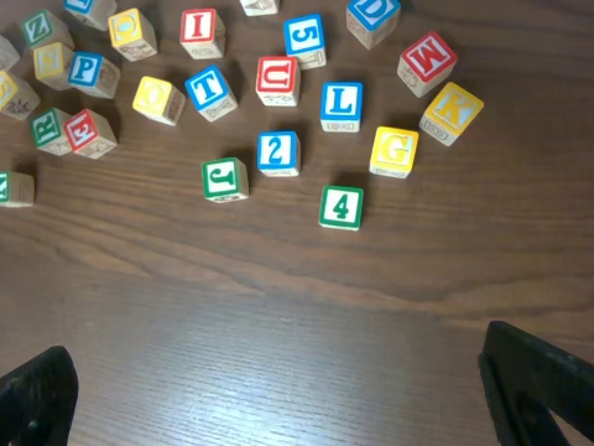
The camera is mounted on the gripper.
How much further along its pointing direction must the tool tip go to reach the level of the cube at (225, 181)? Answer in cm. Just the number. 23
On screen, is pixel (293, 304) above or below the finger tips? above
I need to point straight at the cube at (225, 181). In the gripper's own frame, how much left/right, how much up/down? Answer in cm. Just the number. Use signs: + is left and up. [3, -3]
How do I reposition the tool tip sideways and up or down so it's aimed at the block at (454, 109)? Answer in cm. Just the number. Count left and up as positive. [-14, 2]
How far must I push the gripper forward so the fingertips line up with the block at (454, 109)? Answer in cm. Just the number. 23
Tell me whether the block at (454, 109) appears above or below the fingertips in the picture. above
